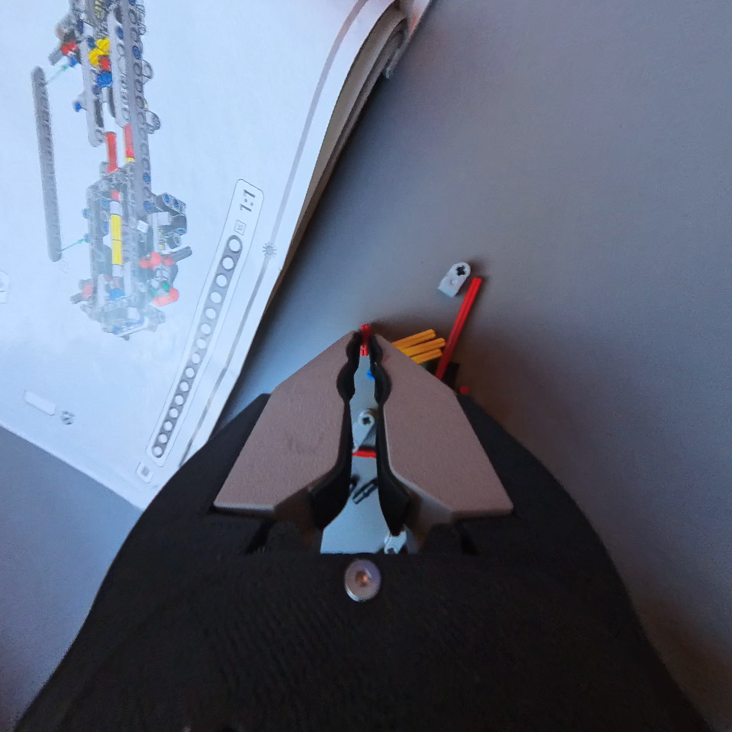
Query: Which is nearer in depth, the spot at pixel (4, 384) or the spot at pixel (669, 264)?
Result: The spot at pixel (669, 264)
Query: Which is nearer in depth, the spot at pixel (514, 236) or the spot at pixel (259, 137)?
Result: The spot at pixel (259, 137)
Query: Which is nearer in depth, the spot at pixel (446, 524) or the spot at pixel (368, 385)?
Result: The spot at pixel (446, 524)
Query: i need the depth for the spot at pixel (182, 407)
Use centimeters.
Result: 15.2 cm
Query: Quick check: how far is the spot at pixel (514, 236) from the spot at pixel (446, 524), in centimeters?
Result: 13.2 cm
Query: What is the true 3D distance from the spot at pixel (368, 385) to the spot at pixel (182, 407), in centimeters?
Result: 9.3 cm
